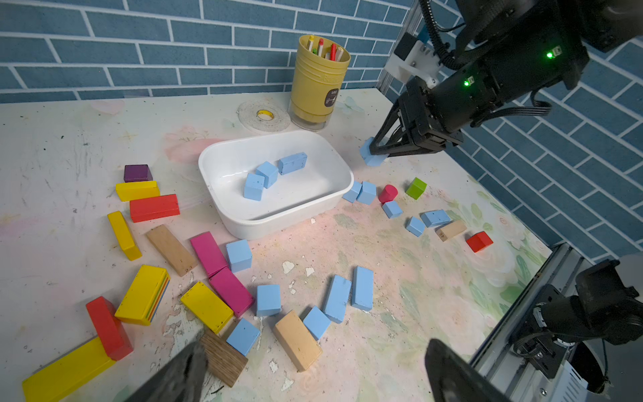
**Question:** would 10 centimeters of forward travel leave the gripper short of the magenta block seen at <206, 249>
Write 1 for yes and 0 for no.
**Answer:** 1

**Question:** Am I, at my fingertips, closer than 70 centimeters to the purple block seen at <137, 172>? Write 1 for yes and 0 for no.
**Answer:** 1

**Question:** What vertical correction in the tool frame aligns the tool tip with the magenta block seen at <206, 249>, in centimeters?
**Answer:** 9.4 centimeters down.

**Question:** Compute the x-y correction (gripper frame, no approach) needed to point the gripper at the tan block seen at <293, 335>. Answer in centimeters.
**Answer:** 2.5 centimeters to the left / 15.5 centimeters down.

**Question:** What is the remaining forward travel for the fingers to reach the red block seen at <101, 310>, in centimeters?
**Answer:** 10.6 centimeters.

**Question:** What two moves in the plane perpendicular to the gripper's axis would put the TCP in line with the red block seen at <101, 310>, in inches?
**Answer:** 8.8 inches to the left / 4.0 inches down.

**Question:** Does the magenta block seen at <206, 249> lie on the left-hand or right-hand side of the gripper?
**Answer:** Left.

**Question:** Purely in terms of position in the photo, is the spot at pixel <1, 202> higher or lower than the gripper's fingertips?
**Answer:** Higher.

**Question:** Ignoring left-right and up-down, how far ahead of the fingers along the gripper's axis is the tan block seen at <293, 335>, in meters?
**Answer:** 0.118 meters.

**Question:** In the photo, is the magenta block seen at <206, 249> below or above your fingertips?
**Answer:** Above.

